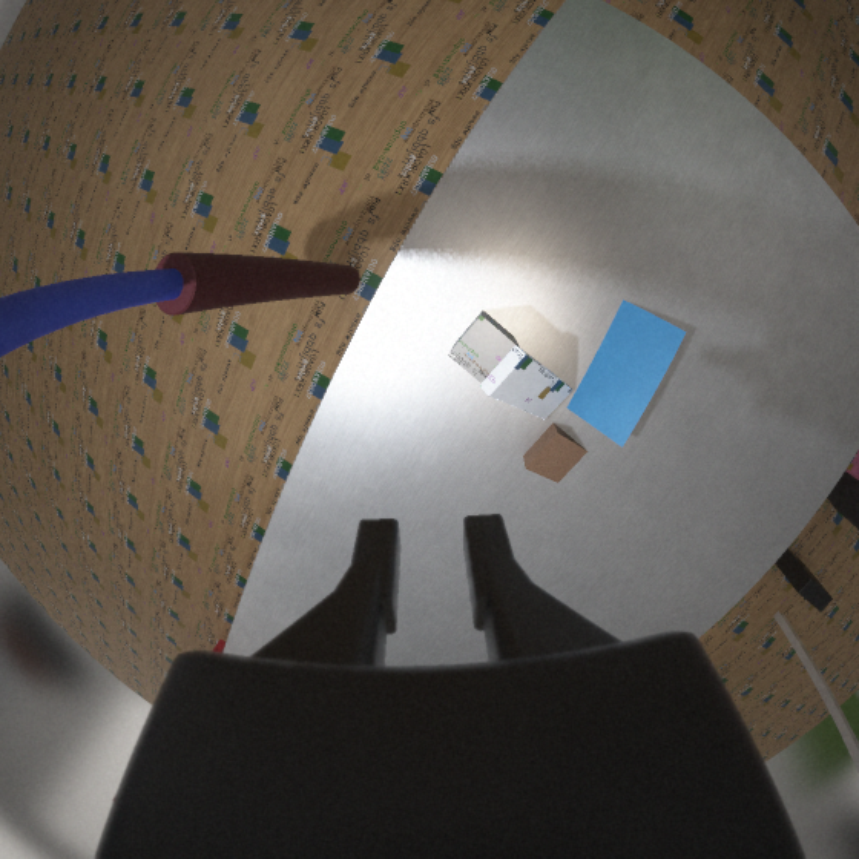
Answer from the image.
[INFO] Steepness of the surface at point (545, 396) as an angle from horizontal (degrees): 52
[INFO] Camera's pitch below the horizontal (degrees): 68
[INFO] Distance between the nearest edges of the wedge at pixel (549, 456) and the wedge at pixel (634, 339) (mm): 24
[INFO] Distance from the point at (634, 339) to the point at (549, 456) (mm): 165
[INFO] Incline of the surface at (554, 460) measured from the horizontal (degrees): 32
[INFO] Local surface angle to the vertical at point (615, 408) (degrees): 49
